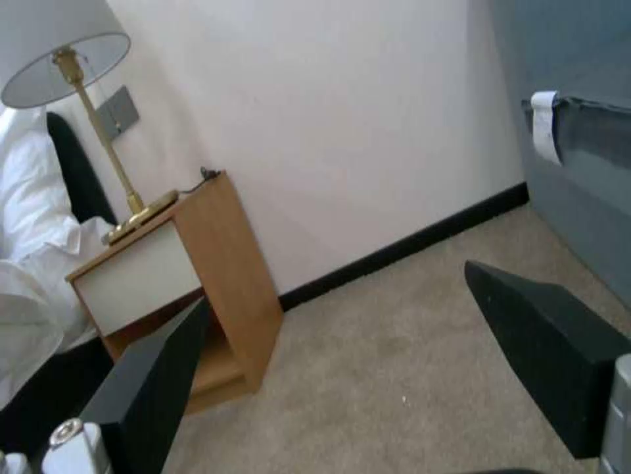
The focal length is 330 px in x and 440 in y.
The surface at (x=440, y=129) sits 90.2 centimeters from the camera.
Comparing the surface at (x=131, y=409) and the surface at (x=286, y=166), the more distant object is the surface at (x=286, y=166).
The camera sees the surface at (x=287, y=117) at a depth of 97.1 centimeters.
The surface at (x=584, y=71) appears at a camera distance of 51.6 centimeters.
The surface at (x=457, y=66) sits 84.9 centimeters from the camera.
